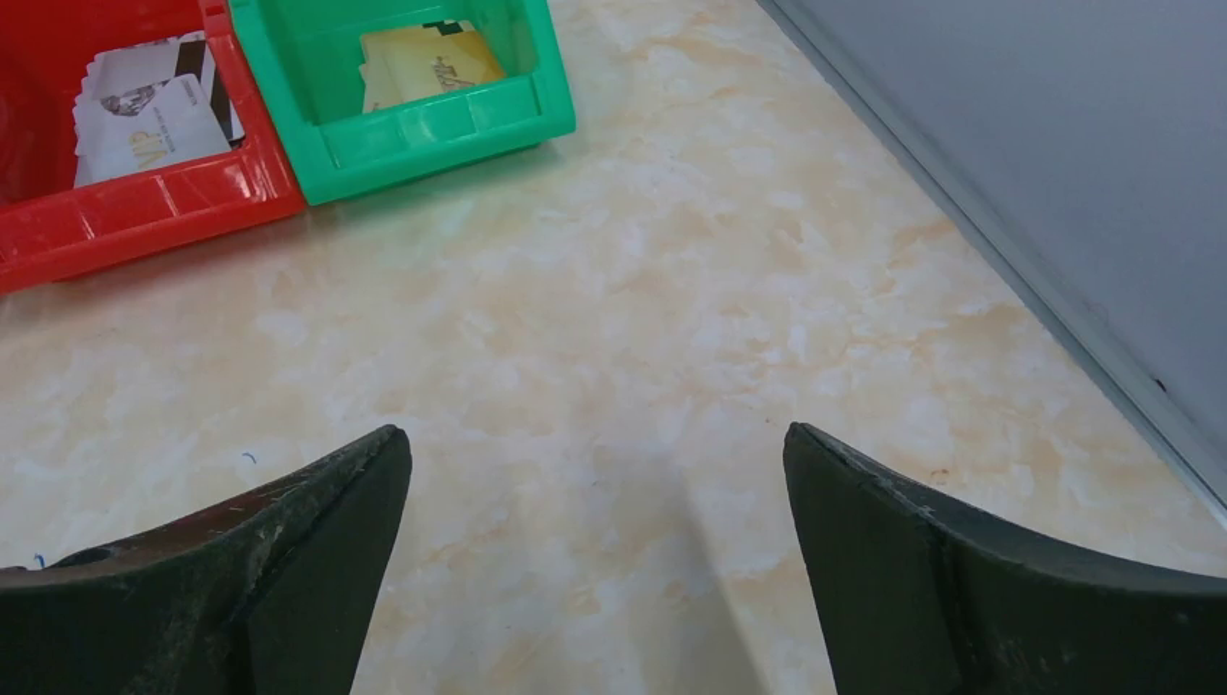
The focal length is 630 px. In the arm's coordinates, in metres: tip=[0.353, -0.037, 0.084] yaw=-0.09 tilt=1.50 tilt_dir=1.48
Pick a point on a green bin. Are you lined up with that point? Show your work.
Green bin: at (355, 152)
Where the gripper would land if lowered straight down: (604, 541)
Gap right in the picture: about -0.101 m
Gap up in the picture: about 0.144 m
Picture right, in the arm's axes = (cos(yaw), sin(yaw)) = (cos(-0.09), sin(-0.09)) = (0.996, -0.090)
Picture up, in the arm's axes = (-sin(yaw), cos(yaw)) = (0.090, 0.996)
Move = gap right * picture right + gap up * picture up = -0.101 * (0.996, -0.090) + 0.144 * (0.090, 0.996) = (-0.088, 0.153) m
New position = tip + move = (0.353, -0.037) + (-0.088, 0.153) = (0.265, 0.116) m
Distance to move = sqrt((-0.088)^2 + 0.153^2) = 0.177 m
Lined up (within 0.02 m)? 0.177 >= 0.02, so no
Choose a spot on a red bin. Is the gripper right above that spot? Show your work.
Red bin: at (78, 230)
Where the gripper would land if lowered straight down: (604, 541)
Gap right in the picture: about -0.196 m
Gap up in the picture: about 0.103 m
Picture right, in the arm's axes = (cos(yaw), sin(yaw)) = (cos(-0.09), sin(-0.09)) = (0.996, -0.090)
Picture up, in the arm's axes = (-sin(yaw), cos(yaw)) = (0.090, 0.996)
Move = gap right * picture right + gap up * picture up = -0.196 * (0.996, -0.090) + 0.103 * (0.090, 0.996) = (-0.186, 0.120) m
New position = tip + move = (0.353, -0.037) + (-0.186, 0.120) = (0.167, 0.083) m
Distance to move = sqrt((-0.186)^2 + 0.120^2) = 0.221 m
Lined up (within 0.02 m)? 0.221 >= 0.02, so no
